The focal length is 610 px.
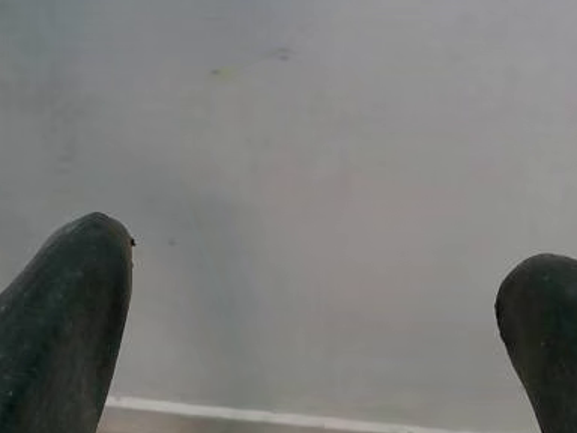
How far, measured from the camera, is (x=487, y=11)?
2.067 feet

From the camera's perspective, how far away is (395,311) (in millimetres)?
832

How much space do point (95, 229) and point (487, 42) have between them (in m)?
0.627

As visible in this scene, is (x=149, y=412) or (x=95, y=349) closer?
(x=95, y=349)

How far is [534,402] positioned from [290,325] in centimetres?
77.7

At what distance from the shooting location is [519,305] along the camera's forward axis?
9.7 cm

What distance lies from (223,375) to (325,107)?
452 millimetres

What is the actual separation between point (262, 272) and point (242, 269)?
0.027m

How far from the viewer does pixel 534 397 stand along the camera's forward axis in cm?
9.1

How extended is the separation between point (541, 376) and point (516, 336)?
10mm

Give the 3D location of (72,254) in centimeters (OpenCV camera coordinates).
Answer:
(-3.0, 0.5, 8.4)

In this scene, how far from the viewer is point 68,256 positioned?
84 mm

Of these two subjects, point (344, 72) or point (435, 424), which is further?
point (435, 424)

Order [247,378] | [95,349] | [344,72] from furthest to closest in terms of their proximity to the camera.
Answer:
[247,378]
[344,72]
[95,349]

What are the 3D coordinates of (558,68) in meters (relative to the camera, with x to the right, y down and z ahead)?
(0.283, -0.155, 0.654)

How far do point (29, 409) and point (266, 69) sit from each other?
63.4cm

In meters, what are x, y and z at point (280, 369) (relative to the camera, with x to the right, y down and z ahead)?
(-0.014, 0.229, 0.903)

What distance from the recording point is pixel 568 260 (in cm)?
9.5

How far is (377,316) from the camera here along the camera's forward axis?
83.8cm

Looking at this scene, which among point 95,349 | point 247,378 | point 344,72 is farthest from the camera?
point 247,378

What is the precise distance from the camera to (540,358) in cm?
8.9

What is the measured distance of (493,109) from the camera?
67.8 cm
